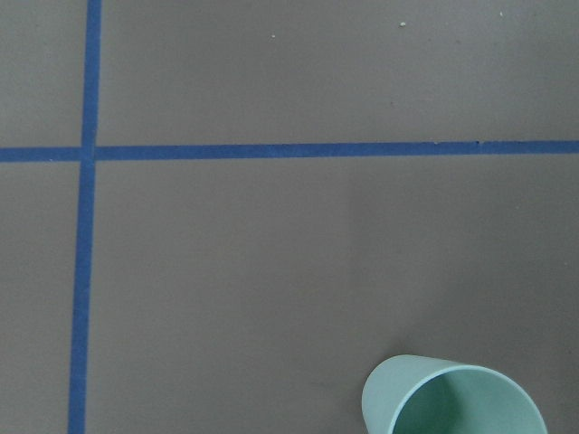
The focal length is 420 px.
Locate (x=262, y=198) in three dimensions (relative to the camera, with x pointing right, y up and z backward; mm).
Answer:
(-18, 14, -275)

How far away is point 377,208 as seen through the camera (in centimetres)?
28.1

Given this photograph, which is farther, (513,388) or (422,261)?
(422,261)

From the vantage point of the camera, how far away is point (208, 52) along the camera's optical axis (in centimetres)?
28.6

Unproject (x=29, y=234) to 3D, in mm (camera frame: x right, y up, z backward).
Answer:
(-162, -9, -261)

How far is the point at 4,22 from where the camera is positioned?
27.8cm

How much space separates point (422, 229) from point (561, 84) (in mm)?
153

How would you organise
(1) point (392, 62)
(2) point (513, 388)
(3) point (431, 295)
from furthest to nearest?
(1) point (392, 62), (3) point (431, 295), (2) point (513, 388)

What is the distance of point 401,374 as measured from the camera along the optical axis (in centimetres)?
21.9

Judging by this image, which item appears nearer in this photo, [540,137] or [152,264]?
[152,264]

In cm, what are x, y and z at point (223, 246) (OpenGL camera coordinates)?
(-4.3, -1.7, -26.9)

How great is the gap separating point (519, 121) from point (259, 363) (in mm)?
244

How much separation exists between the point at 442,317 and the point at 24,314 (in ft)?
0.856

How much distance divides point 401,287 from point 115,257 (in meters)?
0.183

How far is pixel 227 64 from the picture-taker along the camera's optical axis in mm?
286

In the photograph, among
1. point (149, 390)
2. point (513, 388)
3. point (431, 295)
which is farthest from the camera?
point (431, 295)

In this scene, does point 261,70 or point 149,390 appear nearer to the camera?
point 149,390

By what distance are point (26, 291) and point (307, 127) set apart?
0.205 metres

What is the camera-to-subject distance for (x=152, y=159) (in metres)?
0.273

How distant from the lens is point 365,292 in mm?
272

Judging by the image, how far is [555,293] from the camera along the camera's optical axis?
0.927 ft

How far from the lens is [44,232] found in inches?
10.30

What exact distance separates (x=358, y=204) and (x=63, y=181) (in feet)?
0.624
